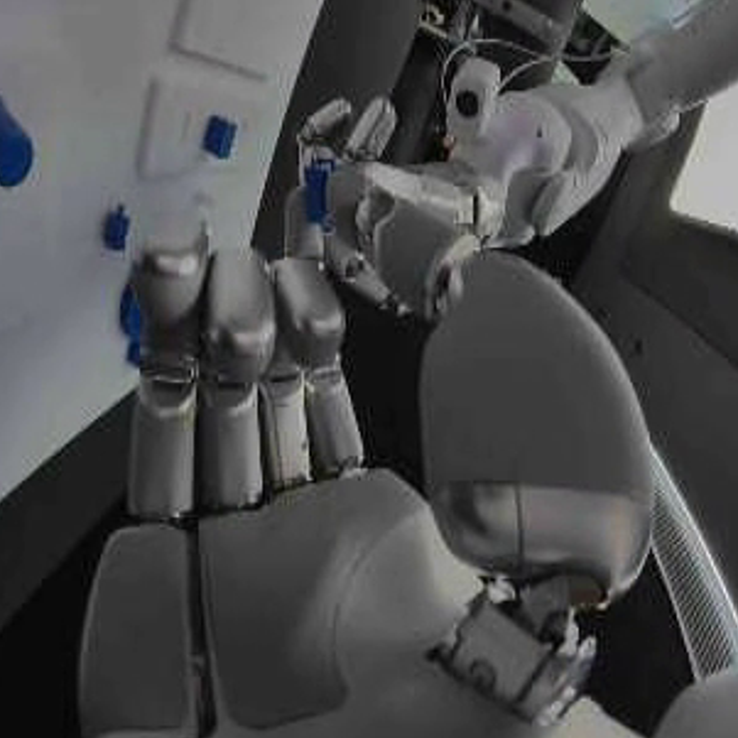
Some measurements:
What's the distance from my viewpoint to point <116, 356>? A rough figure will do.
21 cm.
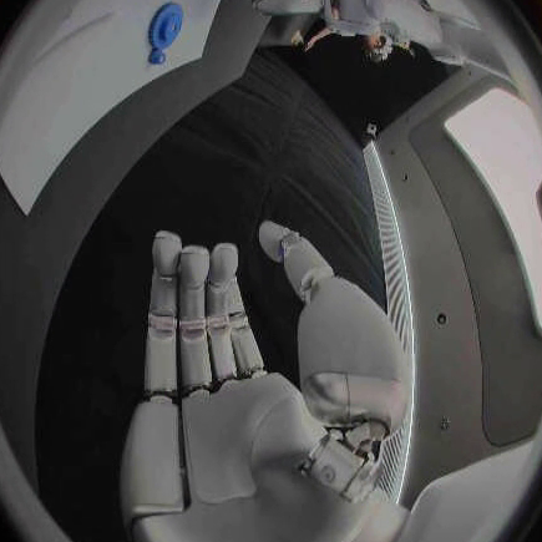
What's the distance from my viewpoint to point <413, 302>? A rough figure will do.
178 cm.
